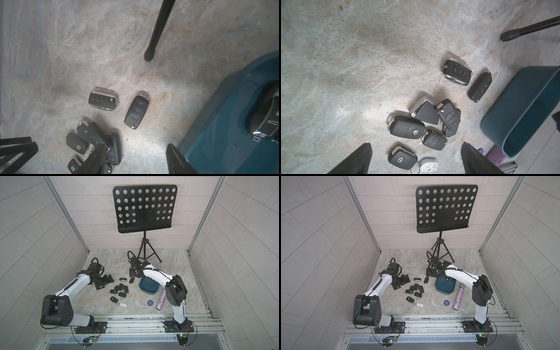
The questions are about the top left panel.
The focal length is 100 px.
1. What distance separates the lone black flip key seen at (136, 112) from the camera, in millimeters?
201 mm or so.
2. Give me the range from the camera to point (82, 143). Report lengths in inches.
Point (82, 143) sits about 9.9 in away.
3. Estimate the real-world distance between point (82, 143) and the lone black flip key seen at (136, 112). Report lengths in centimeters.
Somewhere around 16.9 cm.
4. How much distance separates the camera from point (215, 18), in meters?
Roughly 0.171 m from the viewpoint.
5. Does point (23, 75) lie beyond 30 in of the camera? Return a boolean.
false
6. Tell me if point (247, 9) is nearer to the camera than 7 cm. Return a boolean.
false
